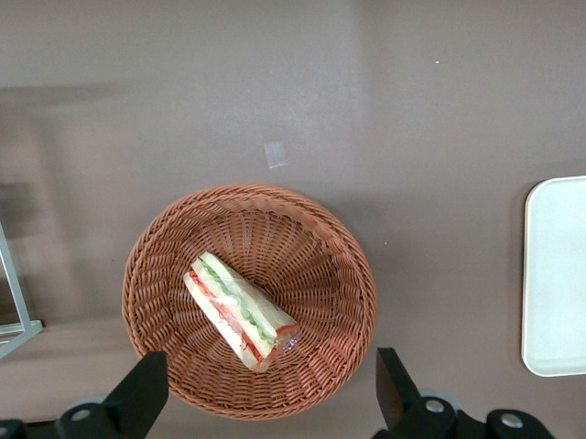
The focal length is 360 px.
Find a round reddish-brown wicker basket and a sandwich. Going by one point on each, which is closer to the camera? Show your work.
Round reddish-brown wicker basket: pixel (302, 230), depth: about 43.8 cm
Sandwich: pixel (239, 312), depth: about 36.9 cm
Comparison: 36.9 < 43.8
Closer: sandwich
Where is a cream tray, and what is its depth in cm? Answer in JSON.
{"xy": [558, 275], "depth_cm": 45.6}
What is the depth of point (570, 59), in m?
0.412
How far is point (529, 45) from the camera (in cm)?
40.9
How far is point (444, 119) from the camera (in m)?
0.425
